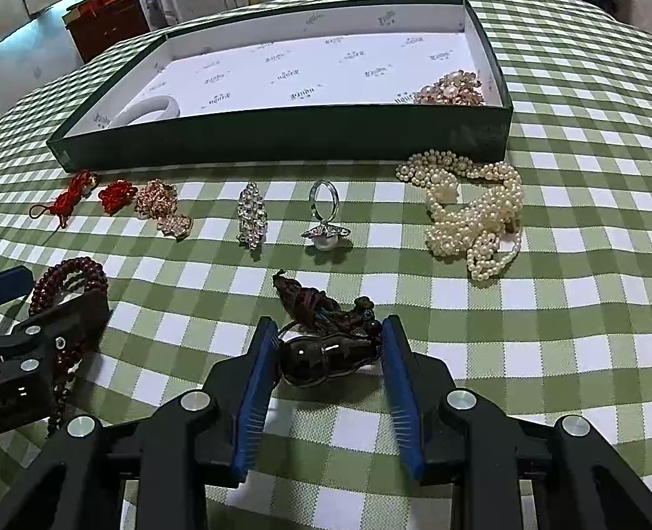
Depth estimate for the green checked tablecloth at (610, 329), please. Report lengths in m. approx. 0.120 m
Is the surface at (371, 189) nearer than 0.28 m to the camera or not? yes
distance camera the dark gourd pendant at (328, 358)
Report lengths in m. approx. 0.117 m
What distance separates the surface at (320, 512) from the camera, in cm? approx. 10.3 cm
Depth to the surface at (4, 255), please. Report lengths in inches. approx. 8.6 in
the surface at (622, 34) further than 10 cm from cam yes
